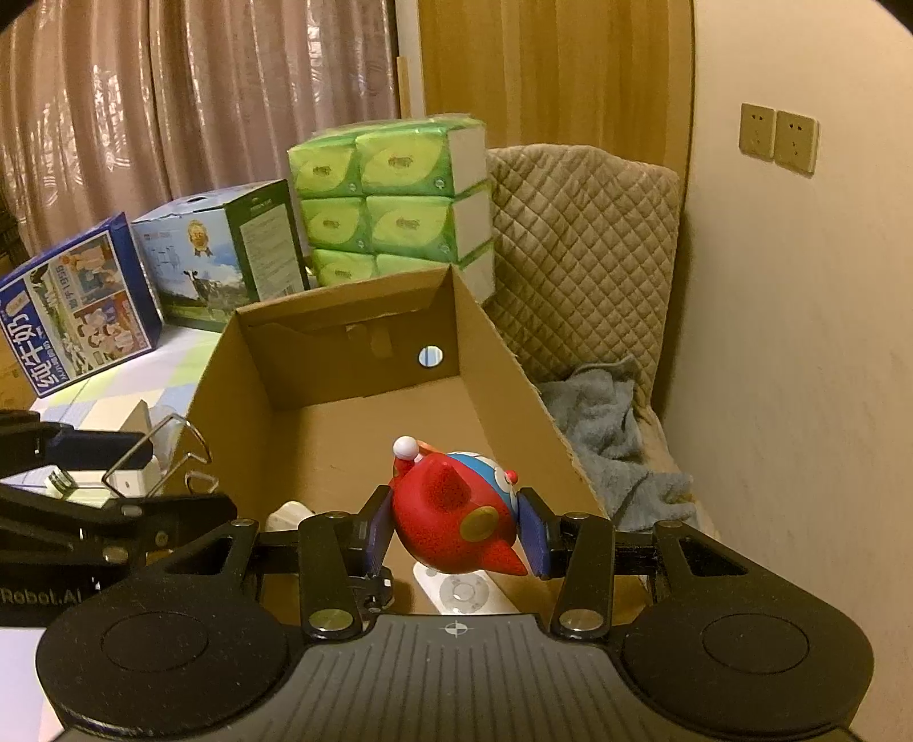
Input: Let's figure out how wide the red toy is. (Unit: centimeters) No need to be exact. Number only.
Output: 4
